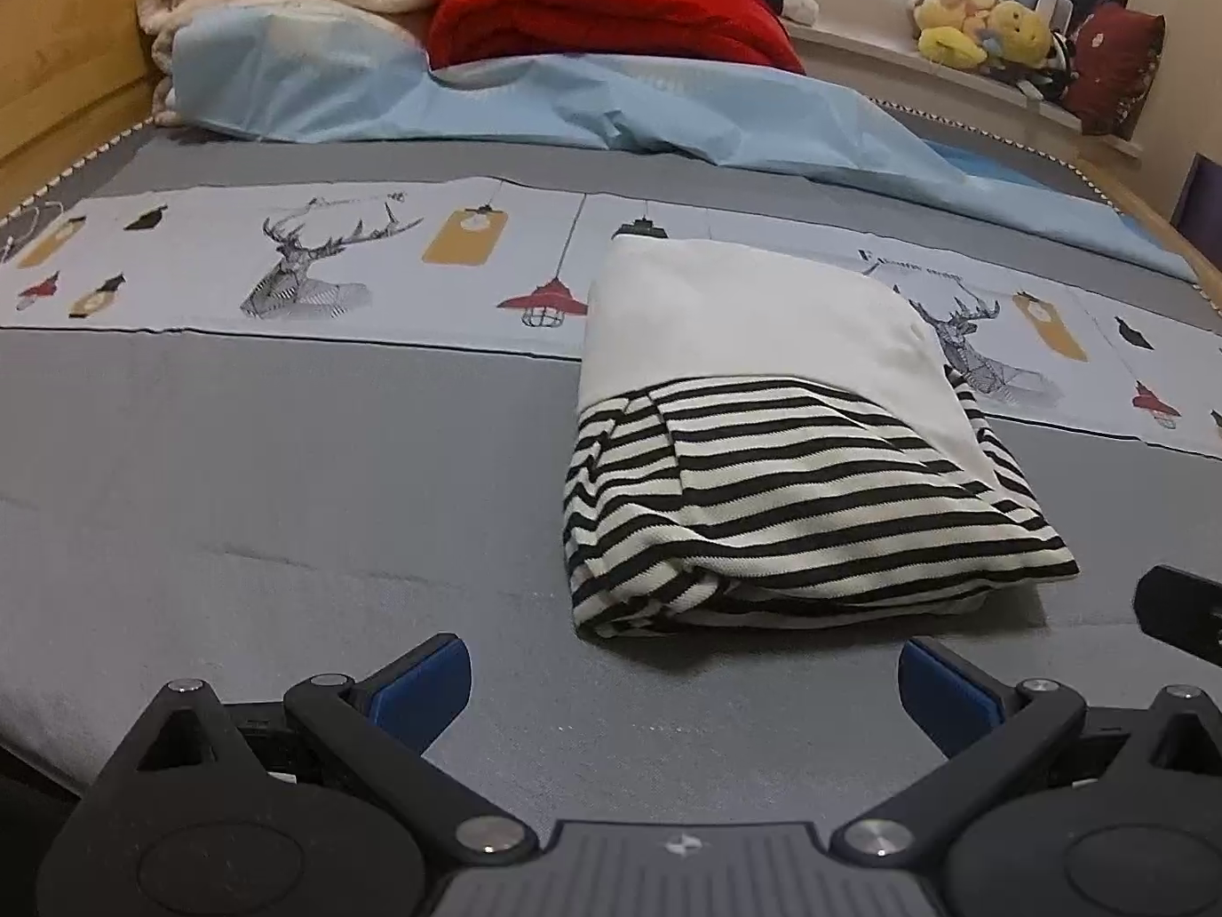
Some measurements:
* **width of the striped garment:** 13 centimeters
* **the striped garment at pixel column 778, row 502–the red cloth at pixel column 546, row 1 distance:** 84 centimeters
